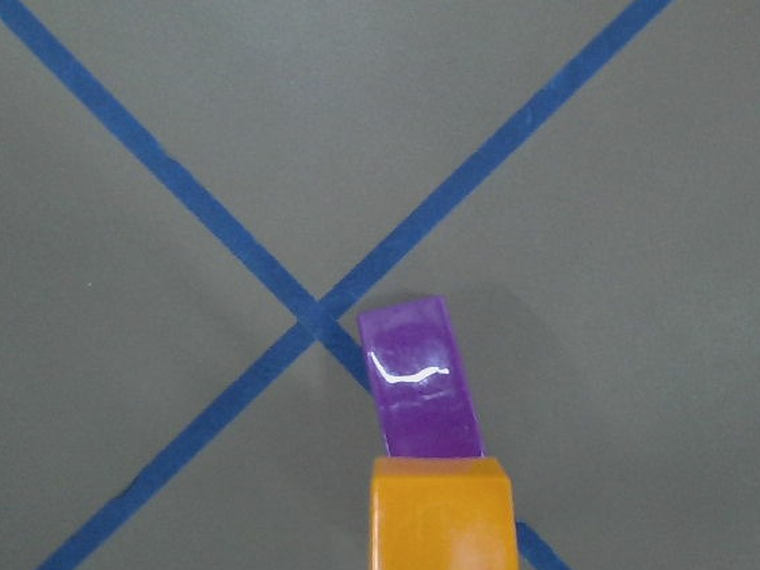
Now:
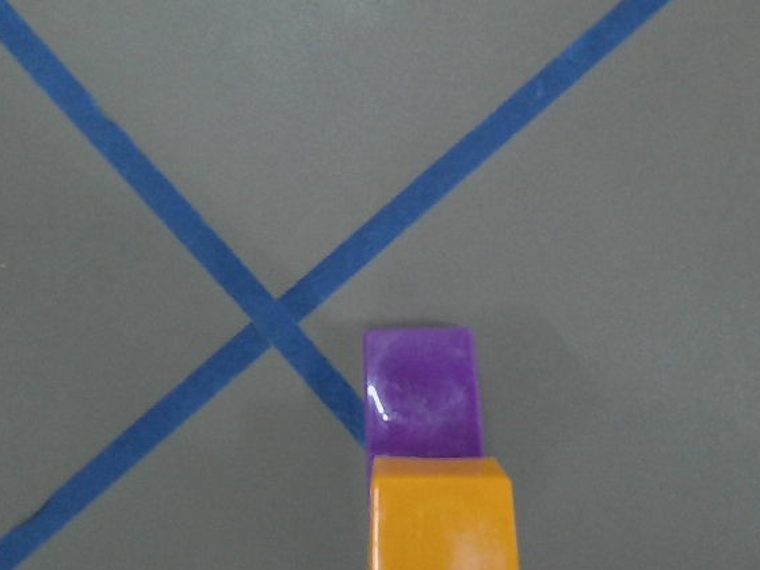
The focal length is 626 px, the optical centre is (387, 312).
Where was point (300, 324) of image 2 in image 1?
[338, 320]
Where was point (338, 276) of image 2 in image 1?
[368, 280]
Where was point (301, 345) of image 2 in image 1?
[340, 339]
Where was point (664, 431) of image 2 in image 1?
[645, 395]
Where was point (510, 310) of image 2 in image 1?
[512, 301]
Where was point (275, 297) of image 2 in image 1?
[317, 299]
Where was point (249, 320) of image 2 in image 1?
[296, 319]
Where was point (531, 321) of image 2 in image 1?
[530, 309]
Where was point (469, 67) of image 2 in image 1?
[469, 99]
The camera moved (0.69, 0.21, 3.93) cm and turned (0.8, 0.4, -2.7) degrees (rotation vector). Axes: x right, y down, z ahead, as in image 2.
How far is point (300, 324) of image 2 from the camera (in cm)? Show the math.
Match in image 1: (338, 320)
Lens distortion: small
Without the rotation = (338, 320) rotated by (-0.8, -0.4, 2.7) degrees = (333, 326)
Disparity in x = 333 − 300 = 33 px
Pixels from centre = 333 − 387 = -54 px
Depth = (focal length × move right − pixels from centre × move ahead) / disparity = (626 × 0.69 − (-54) × 3.93) / 33 = (431.94 − (-212.22)) / 33 = 644.16 / 33 = 19.5 cm
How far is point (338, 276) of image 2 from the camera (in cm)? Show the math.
Match in image 1: (368, 280)
Lens distortion: small
Without the rotation = (368, 280) rotated by (-0.8, -0.4, 2.7) degrees = (365, 288)
Disparity in x = 365 − 338 = 27 px
Pixels from centre = 365 − 387 = -22 px
Depth = (focal length × move right − pixels from centre × move ahead) / disparity = (626 × 0.69 − (-22) × 3.93) / 27 = (431.94 − (-86.46)) / 27 = 518.4 / 27 = 19.2 cm
